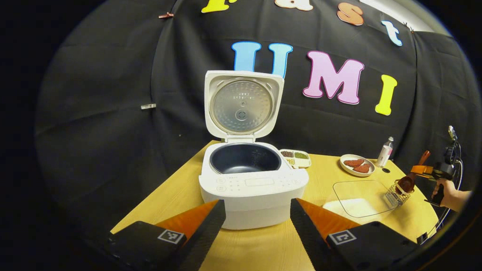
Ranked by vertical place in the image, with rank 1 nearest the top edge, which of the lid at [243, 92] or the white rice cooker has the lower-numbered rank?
the lid

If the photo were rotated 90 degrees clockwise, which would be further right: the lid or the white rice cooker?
the lid

